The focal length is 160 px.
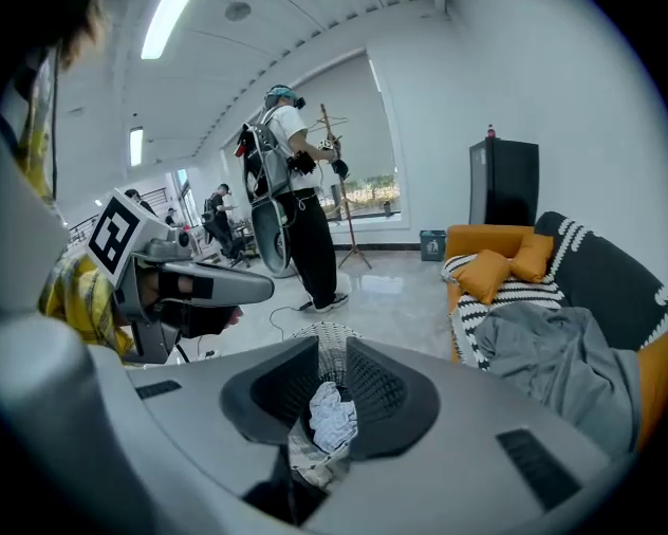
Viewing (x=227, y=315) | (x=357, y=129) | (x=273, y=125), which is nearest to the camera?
(x=227, y=315)

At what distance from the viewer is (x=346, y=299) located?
4.251 feet

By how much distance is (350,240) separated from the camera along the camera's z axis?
7.055ft

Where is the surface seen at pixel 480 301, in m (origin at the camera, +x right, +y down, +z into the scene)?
(0.542, 0.131, 0.465)

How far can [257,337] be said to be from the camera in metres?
1.087

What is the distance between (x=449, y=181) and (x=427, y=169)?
243 mm

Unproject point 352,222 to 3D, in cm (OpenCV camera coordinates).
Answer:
(25.2, -61.2, 211.4)

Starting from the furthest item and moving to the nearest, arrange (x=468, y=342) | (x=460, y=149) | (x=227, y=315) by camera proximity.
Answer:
(x=460, y=149) → (x=468, y=342) → (x=227, y=315)

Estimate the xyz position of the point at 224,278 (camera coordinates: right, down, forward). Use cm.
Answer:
(-9.7, 1.0, 12.6)

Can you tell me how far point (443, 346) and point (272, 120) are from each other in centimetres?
158.0

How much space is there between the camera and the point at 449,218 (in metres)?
1.367

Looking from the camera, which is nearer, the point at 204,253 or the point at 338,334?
the point at 338,334

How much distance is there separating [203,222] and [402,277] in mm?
2897

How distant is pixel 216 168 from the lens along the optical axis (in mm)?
2780

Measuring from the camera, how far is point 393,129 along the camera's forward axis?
125.9cm

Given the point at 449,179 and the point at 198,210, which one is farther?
the point at 198,210

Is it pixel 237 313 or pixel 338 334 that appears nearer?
pixel 237 313

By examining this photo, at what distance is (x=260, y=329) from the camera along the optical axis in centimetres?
116.6

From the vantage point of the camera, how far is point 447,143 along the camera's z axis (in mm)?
1046

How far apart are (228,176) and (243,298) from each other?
4.041 metres

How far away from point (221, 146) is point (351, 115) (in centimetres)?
288.9

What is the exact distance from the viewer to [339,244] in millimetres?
2275

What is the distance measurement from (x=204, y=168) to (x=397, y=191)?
4.408 metres
